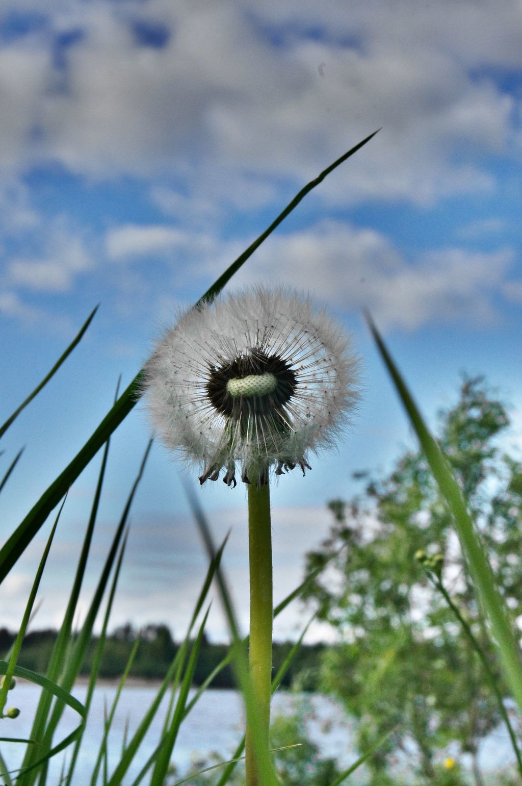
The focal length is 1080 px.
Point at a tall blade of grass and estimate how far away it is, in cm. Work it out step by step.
Pixel: (73, 600)
Endpoints: (40, 732), (108, 441)
Apparent size = sqrt((108 - 40)^2 + (732 - 441)^2) = 299 px
Real size ≈ 6.4 cm
Depth = focal length * real size / apparent size = 1080 * 6.4 / 299 = 23.1 cm
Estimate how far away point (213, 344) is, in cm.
24.7
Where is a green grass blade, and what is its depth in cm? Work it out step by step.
Pixel: (276, 223)
Endpoints: (196, 305), (378, 129)
Apparent size = sqrt((378 - 196)^2 + (305 - 129)^2) = 253 px
Real size ≈ 5.2 cm
Depth = focal length * real size / apparent size = 1080 * 5.2 / 253 = 22.2 cm
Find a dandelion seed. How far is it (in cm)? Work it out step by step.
Pixel: (252, 384)
Endpoints: (151, 412), (354, 356)
Apparent size = sqrt((354 - 151)^2 + (412 - 356)^2) = 211 px
Real size ≈ 4.8 cm
Depth = focal length * real size / apparent size = 1080 * 4.8 / 211 = 24.6 cm
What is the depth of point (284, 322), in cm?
24.8
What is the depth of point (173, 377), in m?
0.253
